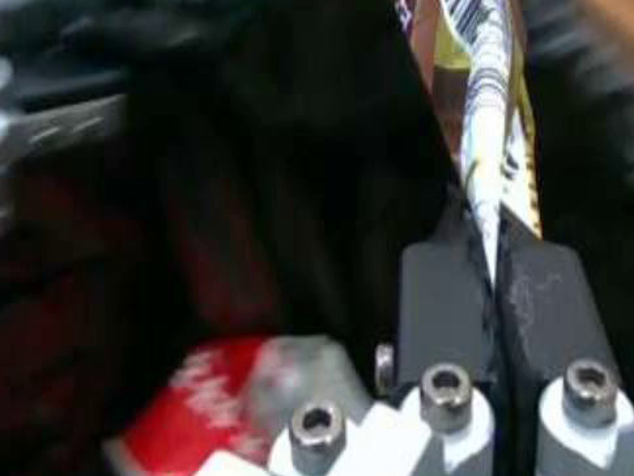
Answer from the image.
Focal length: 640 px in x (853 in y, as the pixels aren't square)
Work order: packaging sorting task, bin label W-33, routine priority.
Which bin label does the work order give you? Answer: Bin label W-33
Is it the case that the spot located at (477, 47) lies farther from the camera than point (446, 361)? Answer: Yes.
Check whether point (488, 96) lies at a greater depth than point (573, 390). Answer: Yes.
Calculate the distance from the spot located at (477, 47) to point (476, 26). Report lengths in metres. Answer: 0.004m.
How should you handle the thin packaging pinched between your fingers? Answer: Grip gently but steadily, without tearing it.
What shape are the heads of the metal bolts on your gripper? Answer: The bolt heads are round, with a recessed socket in the middle.
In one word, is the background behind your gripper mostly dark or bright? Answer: Dark
